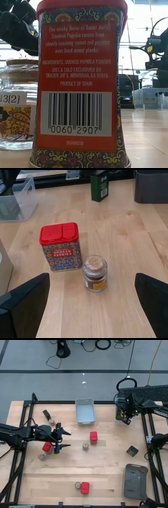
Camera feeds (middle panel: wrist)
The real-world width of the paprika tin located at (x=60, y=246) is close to 6.2 cm.
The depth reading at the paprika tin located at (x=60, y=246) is 25.4 cm.
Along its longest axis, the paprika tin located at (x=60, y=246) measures 8.9 cm.
